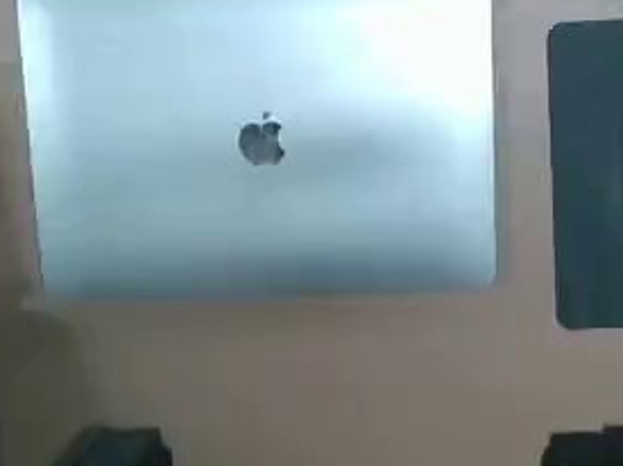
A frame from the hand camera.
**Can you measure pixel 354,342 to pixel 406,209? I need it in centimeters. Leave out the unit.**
10.0

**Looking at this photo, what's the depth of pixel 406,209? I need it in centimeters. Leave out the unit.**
57.9

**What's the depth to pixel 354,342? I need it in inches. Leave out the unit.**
23.9

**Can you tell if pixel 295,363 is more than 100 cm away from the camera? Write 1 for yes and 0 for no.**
0

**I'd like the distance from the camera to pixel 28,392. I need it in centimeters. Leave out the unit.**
64.1

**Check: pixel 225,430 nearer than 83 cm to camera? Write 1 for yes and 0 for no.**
1

